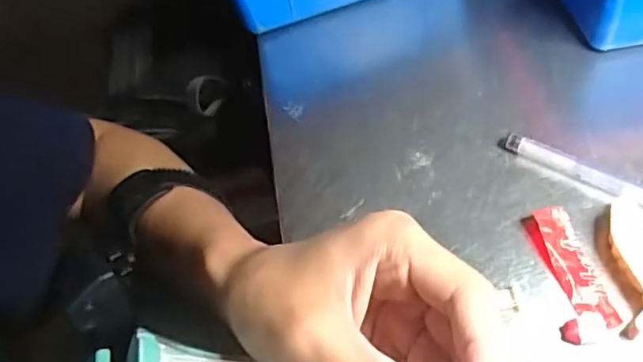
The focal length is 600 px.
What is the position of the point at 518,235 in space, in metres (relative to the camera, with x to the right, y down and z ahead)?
(0.096, 0.027, 0.283)

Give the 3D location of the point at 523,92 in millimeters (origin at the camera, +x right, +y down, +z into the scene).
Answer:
(118, -52, 341)

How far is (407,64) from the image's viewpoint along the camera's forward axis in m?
0.38

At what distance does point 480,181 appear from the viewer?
306 millimetres

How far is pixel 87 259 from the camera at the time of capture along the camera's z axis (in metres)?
0.34

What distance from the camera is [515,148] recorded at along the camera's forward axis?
311 mm

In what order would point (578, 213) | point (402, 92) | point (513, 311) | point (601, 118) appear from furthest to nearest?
point (402, 92), point (601, 118), point (578, 213), point (513, 311)

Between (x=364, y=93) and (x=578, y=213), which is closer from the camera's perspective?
(x=578, y=213)

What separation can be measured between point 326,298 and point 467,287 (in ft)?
0.16

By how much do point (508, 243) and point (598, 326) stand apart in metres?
0.06

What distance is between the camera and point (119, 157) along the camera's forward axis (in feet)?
1.27

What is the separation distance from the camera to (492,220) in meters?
0.29

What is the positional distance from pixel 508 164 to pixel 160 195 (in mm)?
185

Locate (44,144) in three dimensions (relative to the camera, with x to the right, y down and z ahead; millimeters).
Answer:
(-166, -22, 380)

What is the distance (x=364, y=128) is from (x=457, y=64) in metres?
0.08

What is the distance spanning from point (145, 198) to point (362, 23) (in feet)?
0.61

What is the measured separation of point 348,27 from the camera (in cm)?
40.7

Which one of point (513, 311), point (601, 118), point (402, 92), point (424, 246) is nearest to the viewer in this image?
point (424, 246)

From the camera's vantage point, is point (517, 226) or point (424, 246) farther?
point (517, 226)

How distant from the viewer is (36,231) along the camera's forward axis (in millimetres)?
359

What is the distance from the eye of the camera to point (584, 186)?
11.49 inches

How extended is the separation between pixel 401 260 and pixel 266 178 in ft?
0.93
